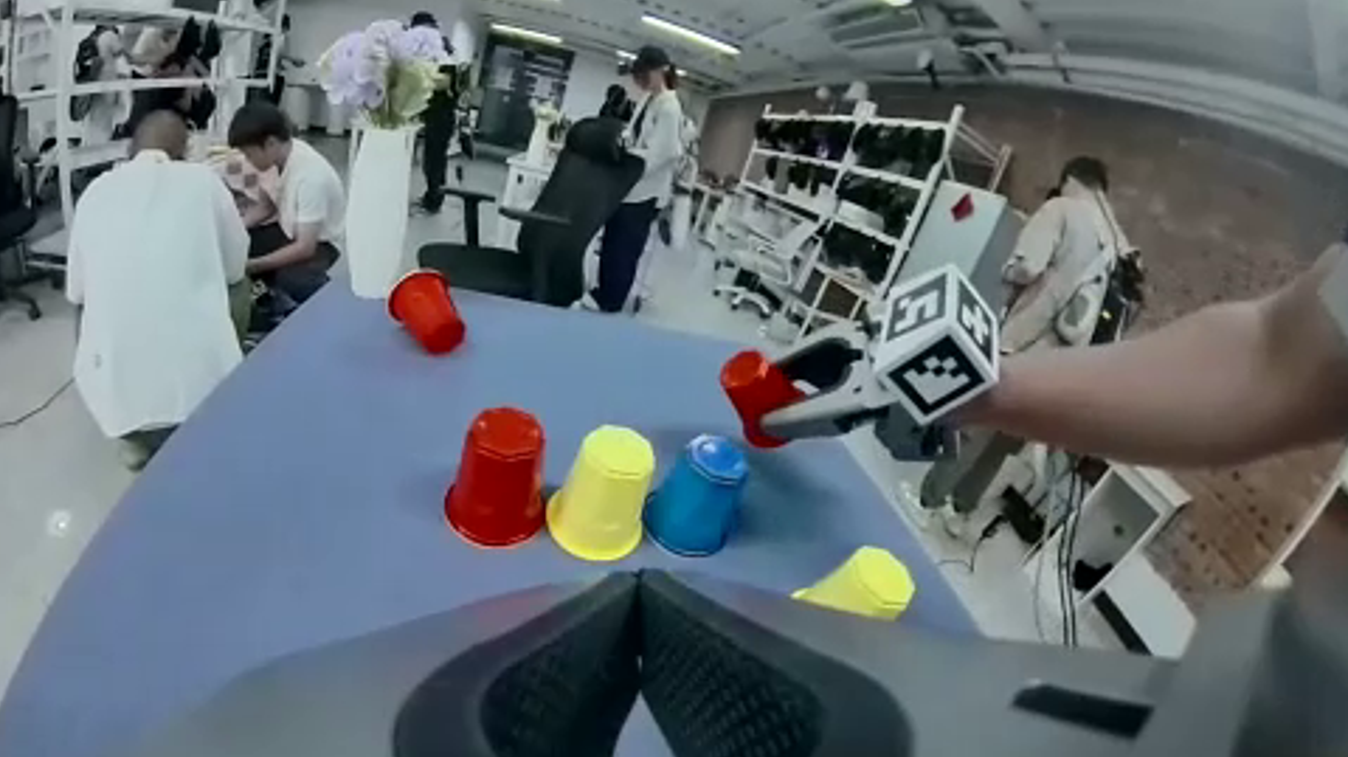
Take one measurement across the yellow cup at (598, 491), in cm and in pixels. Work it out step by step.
Physical size ≈ 5.6 cm
Edges: (563, 485), (643, 500)
Apparent size = √((643 - 563)² + (500 - 485)²) = 81 px
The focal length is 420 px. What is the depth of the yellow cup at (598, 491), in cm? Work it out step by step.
Distance from the camera = focal length · physical size / apparent size = 420 · 5.6 / 81 = 29.0 cm
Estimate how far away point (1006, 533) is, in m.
1.749
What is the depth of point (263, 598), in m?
0.181
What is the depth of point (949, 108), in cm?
266.8
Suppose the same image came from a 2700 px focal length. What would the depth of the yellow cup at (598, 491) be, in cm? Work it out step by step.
Distance from the camera = focal length · physical size / apparent size = 2700 · 5.6 / 81 = 186.7 cm
